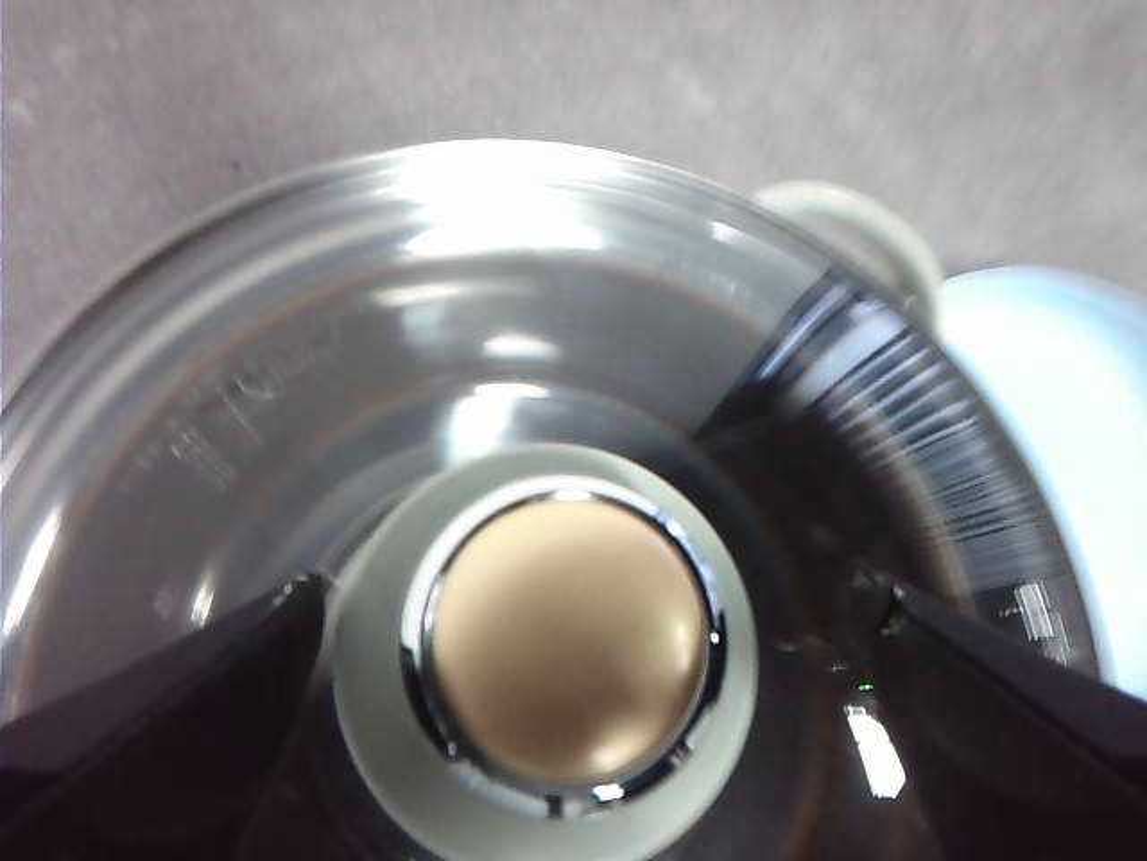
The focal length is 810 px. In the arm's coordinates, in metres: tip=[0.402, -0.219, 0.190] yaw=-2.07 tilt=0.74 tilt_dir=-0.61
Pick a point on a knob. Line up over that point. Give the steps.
Knob: pixel (565, 626)
Where the gripper would land: (586, 596)
Offset right in the image ≈ -0.005 m
Offset up in the image ≈ -0.007 m
Image right, in the arm's axes = (cos(yaw), sin(yaw)) = (cos(-2.07), sin(-2.07)) = (-0.479, -0.878)
Image up, in the arm's axes = (-sin(yaw), cos(yaw)) = (0.878, -0.479)
Move = offset right × image right + offset up × image up = -0.005 × (-0.479, -0.878) + (-0.007) × (0.878, -0.479) = (-0.004, 0.008) m
Goal = tip + move = (0.402, -0.219) + (-0.004, 0.008) = (0.398, -0.211) m
Length of the move = √((-0.004)² + 0.008²) = 0.009 m
Lined up before moving (within 0.02 m)? 0.009 < 0.02, so yes
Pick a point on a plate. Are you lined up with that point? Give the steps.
Plate: pixel (1060, 413)
Where the gripper would land: (586, 596)
Offset right in the image ≈ 0.225 m
Offset up in the image ≈ 0.114 m
Image right, in the arm's axes = (cos(yaw), sin(yaw)) = (cos(-2.07), sin(-2.07)) = (-0.479, -0.878)
Image up, in the arm's axes = (-sin(yaw), cos(yaw)) = (0.878, -0.479)
Move = offset right × image right + offset up × image up = 0.225 × (-0.479, -0.878) + 0.114 × (0.878, -0.479) = (-0.008, -0.252) m
Goal = tip + move = (0.402, -0.219) + (-0.008, -0.252) = (0.394, -0.471) m
Length of the move = √((-0.008)² + (-0.252)²) = 0.252 m
Lined up (within 0.02 m)? 0.252 ≥ 0.02, so no
